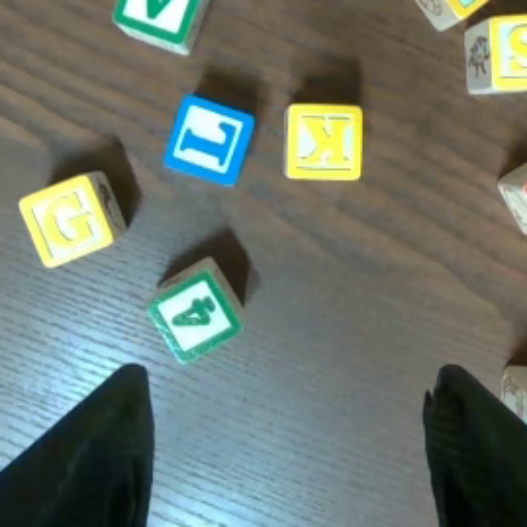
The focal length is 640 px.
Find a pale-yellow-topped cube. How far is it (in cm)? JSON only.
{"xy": [73, 216], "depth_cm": 25.3}
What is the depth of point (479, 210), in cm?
29.4
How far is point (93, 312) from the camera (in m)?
0.286
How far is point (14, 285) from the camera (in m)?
0.284
